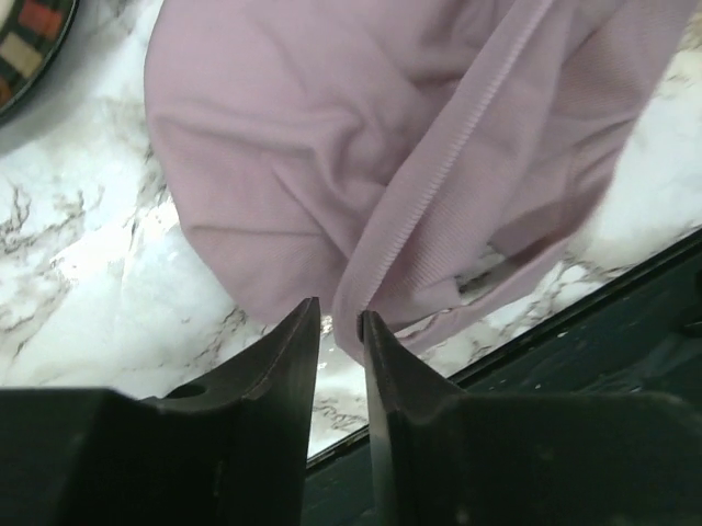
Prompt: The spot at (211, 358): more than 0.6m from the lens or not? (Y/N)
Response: N

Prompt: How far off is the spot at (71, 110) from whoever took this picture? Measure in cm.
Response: 22.3cm

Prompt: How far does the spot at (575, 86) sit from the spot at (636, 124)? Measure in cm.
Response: 5.5cm

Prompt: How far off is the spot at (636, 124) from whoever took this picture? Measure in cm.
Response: 25.7cm

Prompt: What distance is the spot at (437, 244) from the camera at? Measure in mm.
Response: 218mm

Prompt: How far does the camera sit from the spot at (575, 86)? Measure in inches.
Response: 9.2in

